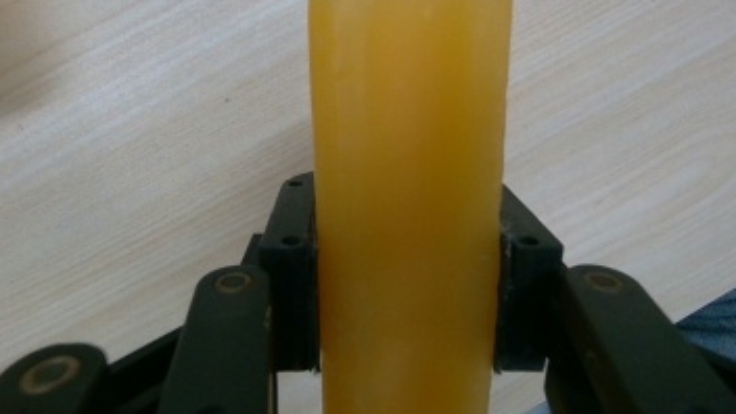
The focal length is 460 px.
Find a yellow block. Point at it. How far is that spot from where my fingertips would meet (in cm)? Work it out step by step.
Where the fingertips would meet: at (392, 206), depth ≈ 11.4 cm
Yellow block: at (410, 42), depth ≈ 6.7 cm
Forward = object depth − fingertip depth = 6.7 − 11.4 = -4.7 cm
Right of the fingertips ≈ -0.1 cm
Down from the fingertips ≈ -2.7 cm
Distance = √(forward² + right² + down²) = √((-4.7)² + (-0.1)² + (-2.7)²) = 5.4 cm
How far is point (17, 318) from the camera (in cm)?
17.2
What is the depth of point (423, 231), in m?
0.074
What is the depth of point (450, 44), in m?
0.068
